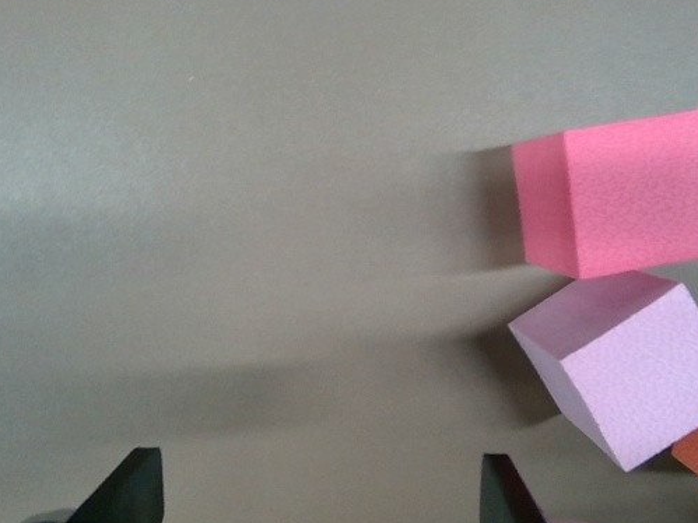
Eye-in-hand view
> Distance of the loose mauve block @ <632, 369> relative to the spot at pixel <305, 285>? (in metres) No need to be exact. Number only.
0.15
> Out of the spot at pixel <694, 270> and the loose mauve block @ <632, 369>, which is closer in?
loose mauve block @ <632, 369>
> The spot at pixel <570, 494> is how far from the camera? (in metres) No need to be exact. Number only.
0.29
> how far away is the spot at pixel <500, 318> from the camera in this shot
(in metres) No need to be exact. Number only.
0.28
> Report the depth value at the spot at pixel <329, 58>. (in metres) No need to be exact. Number only.
0.26
